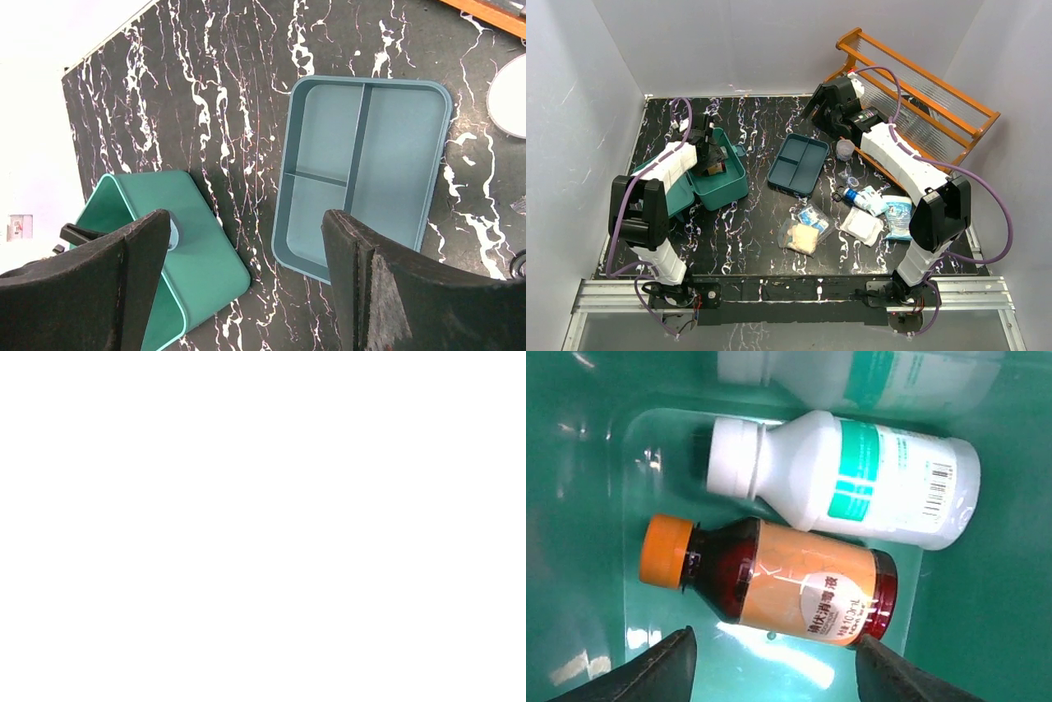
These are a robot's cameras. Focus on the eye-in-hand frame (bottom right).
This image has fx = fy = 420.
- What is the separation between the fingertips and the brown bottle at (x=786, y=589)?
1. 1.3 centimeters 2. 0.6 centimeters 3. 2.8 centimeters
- 3.
